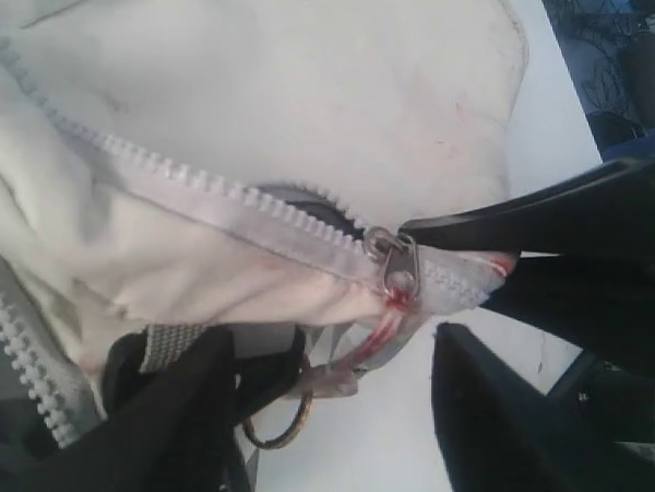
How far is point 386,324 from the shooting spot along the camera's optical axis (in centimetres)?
14.0

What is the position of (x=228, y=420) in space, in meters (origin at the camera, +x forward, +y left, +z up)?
(0.111, 0.020, -0.035)

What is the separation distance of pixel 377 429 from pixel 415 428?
0.035m

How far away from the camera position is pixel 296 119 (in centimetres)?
30.8

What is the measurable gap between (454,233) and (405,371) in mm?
244

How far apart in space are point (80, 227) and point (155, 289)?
20mm

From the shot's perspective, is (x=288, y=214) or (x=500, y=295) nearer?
(x=288, y=214)

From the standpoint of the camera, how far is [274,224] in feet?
0.388

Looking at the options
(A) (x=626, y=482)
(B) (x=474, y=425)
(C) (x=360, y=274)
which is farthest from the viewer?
(C) (x=360, y=274)

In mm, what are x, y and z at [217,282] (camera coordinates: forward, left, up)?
(119, 24, -8)

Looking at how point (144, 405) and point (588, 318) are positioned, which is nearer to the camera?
point (144, 405)

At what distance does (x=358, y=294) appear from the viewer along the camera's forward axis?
0.134 meters

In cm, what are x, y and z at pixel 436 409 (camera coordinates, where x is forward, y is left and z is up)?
(11.7, -2.3, -3.5)

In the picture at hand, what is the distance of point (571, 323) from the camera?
16.3 cm

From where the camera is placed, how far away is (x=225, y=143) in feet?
0.888

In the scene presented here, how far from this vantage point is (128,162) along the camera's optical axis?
0.364 feet

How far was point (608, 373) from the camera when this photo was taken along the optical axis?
507mm

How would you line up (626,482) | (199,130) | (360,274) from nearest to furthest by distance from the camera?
(626,482) < (360,274) < (199,130)

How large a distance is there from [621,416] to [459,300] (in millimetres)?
434

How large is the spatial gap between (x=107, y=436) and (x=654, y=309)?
0.142 metres

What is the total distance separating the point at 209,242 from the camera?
0.374 feet

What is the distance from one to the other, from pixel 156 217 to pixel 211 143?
0.163 meters

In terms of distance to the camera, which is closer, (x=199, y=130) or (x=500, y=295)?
(x=500, y=295)
